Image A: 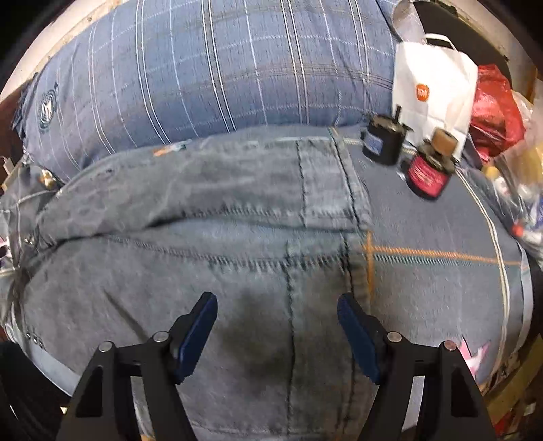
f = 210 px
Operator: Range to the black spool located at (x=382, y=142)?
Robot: Close to 228 mm.
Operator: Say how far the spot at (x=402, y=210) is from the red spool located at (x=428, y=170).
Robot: That's roughly 63 mm.
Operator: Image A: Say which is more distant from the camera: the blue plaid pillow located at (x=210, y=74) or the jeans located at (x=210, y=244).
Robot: Probably the blue plaid pillow.
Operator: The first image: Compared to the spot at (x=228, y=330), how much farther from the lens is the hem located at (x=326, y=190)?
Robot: My estimate is 61 mm.
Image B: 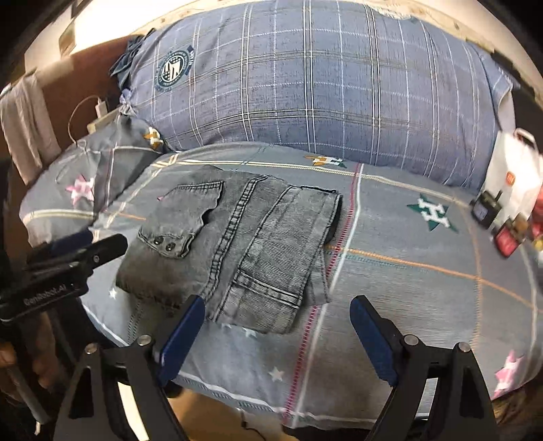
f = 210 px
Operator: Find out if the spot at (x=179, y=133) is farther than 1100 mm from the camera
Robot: no
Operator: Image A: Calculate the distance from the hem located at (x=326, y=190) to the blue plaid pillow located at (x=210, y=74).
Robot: 323 mm or so.
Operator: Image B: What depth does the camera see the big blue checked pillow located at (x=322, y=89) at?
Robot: It's roughly 343 mm from the lens.
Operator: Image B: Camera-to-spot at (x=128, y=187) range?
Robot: About 419 mm from the camera.
